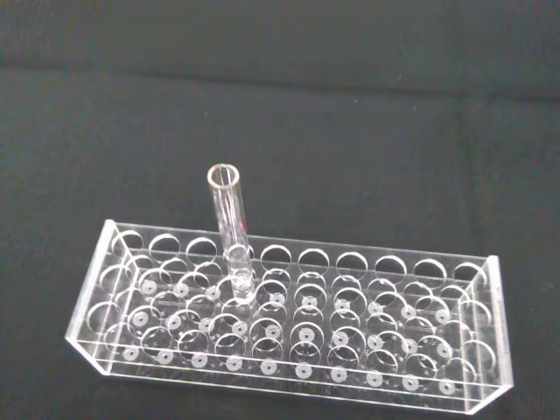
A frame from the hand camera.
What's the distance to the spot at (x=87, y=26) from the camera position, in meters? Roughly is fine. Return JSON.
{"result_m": 0.57}
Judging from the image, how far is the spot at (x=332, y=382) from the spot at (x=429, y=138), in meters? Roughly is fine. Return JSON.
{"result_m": 0.24}
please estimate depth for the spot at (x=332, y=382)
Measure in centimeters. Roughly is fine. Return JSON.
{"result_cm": 36}
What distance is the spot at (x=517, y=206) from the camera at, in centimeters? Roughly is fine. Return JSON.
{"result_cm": 44}
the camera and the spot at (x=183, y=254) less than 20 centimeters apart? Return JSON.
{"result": false}
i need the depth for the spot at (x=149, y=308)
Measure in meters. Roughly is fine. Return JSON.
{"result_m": 0.38}
